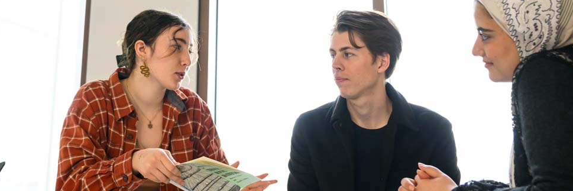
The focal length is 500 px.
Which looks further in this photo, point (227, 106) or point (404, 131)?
point (227, 106)

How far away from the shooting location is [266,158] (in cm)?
336

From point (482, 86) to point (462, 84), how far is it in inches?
4.6

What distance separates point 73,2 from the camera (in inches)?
143

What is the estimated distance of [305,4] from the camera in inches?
133

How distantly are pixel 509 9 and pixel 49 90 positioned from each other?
3384 mm

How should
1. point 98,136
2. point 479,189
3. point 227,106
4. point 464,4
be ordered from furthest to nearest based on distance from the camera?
point 227,106 → point 464,4 → point 98,136 → point 479,189

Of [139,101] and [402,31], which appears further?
[402,31]

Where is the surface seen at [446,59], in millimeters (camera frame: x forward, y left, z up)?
(2932, -960, 217)

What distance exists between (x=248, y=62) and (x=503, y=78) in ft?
8.31

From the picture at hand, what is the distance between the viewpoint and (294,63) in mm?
3375

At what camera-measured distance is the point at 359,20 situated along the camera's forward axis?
1.94 m

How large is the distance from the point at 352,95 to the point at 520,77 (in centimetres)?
97

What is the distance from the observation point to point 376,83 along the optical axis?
1.93 m

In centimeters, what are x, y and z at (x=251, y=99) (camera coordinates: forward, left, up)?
(347, 24, -2)

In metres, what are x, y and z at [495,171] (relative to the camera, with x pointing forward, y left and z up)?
(2.71, -1.17, -0.42)

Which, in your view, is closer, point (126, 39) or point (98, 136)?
point (98, 136)

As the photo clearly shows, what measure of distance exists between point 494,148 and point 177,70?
1833 mm

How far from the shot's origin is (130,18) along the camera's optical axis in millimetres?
3447

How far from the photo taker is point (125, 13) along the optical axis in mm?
3447

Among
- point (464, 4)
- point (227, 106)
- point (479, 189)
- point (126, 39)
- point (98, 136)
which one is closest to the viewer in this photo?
point (479, 189)

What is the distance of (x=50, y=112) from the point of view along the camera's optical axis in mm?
3657

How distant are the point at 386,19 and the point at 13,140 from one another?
2878 millimetres
